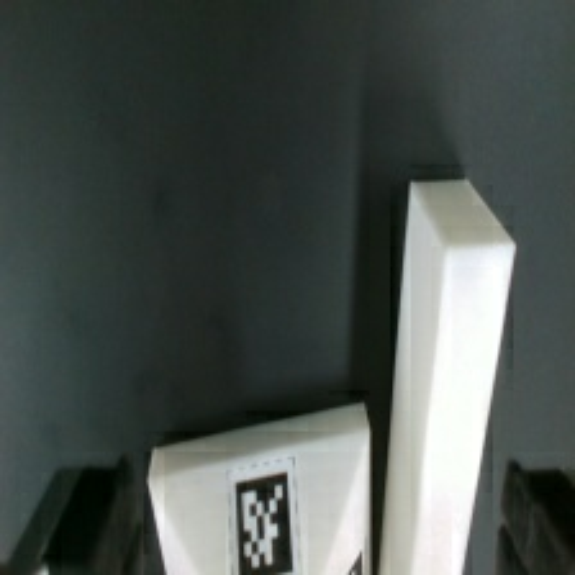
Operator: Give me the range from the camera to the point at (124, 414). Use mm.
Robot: 160
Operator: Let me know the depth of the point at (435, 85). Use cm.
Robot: 13.5
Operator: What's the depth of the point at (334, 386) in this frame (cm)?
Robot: 16.4
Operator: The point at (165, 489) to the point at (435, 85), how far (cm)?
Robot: 12.7
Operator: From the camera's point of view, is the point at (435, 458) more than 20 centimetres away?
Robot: no
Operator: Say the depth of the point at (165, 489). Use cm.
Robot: 15.5
